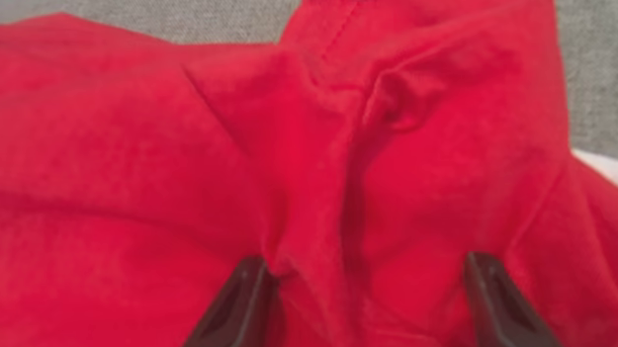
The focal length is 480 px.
How far is the spot at pixel (530, 238) located from the spot at pixel (481, 227)?
A: 42 millimeters B: 11 millimeters C: 84 millimeters D: 21 millimeters
=> B
How far is the spot at pixel (476, 182) located from the spot at pixel (2, 21)?
A: 90 millimeters B: 183 millimeters C: 370 millimeters D: 748 millimeters
=> B
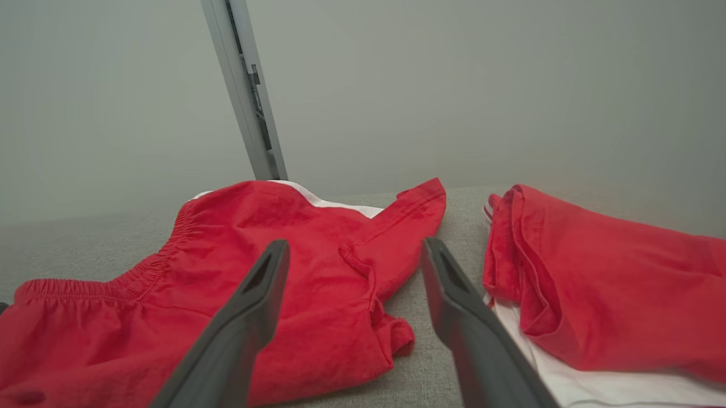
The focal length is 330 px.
How far is the spot at pixel (373, 49) located from the spot at pixel (417, 98)?
A: 112 millimeters B: 203 millimeters
=> A
How far is the spot at pixel (294, 302) located from the spot at pixel (26, 110)?
A: 438 millimeters B: 842 millimeters C: 228 millimeters
=> B
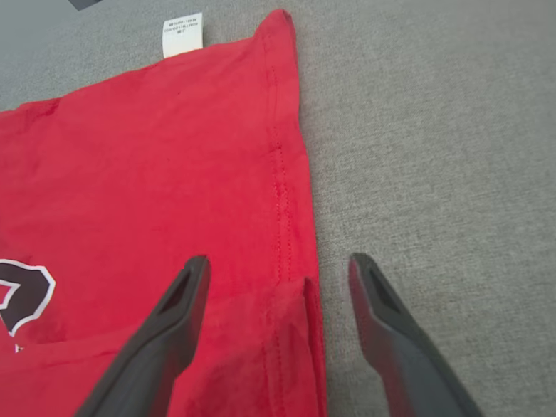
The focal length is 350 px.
How far is the spot at pixel (495, 323) located from the spot at pixel (482, 393)?
A: 24 millimeters B: 221 millimeters C: 50 millimeters D: 105 millimeters
=> A
How far is the spot at pixel (476, 70) located from the spot at pixel (237, 37)?
A: 132 millimeters B: 62 millimeters
=> A
